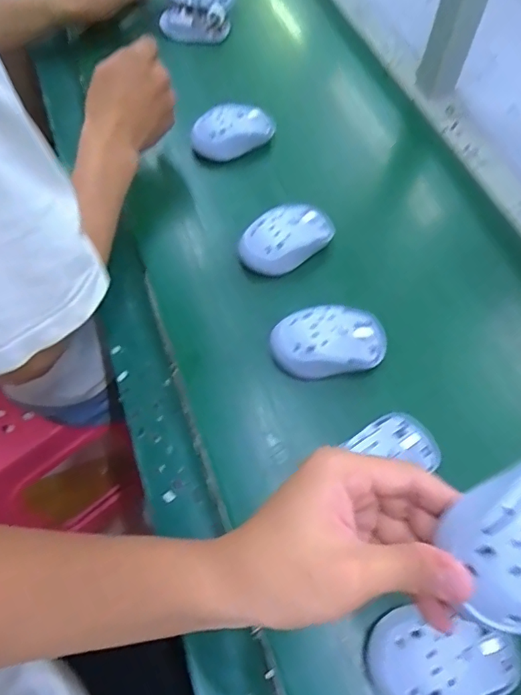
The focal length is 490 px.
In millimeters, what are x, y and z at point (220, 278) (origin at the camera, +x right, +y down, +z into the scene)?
(-42, -74, 520)

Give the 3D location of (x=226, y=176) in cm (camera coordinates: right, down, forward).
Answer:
(-4.1, -20.7, 59.6)

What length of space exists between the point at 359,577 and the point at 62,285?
0.938ft

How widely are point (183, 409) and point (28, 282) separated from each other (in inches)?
6.57

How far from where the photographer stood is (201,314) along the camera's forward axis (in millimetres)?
501

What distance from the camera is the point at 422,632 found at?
12.95 inches

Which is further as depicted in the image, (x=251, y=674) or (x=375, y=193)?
(x=375, y=193)

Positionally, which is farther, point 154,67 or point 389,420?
point 154,67

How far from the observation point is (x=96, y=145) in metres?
0.454

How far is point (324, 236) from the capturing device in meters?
0.504

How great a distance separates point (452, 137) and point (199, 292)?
1.221ft

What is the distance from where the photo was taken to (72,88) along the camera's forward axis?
1.928 feet

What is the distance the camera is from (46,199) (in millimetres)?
323

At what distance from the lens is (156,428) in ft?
1.397

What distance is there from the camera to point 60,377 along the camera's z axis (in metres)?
0.599

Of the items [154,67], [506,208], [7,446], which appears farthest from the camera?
[7,446]

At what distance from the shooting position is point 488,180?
1.838 feet

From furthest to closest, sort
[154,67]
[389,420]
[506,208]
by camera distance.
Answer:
1. [506,208]
2. [154,67]
3. [389,420]

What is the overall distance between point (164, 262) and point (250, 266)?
0.092 metres

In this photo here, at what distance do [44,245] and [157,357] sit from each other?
0.154 metres

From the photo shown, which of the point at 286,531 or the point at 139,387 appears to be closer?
the point at 286,531

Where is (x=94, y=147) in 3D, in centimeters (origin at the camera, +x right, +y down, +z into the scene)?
(-15.2, -18.3, 45.1)

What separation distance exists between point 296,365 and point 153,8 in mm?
600
